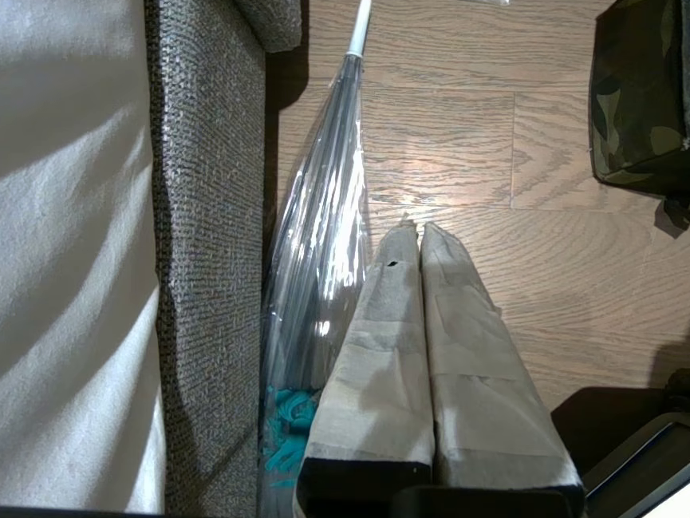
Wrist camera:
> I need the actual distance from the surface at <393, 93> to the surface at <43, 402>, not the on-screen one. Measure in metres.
approximately 0.501m
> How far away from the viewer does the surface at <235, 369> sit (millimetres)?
approximately 395mm
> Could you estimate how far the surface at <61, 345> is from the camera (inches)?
approximately 7.3in
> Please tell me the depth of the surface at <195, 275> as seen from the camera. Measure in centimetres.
approximately 30.4cm
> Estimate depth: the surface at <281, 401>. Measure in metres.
approximately 0.513m
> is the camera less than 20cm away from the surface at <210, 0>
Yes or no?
no
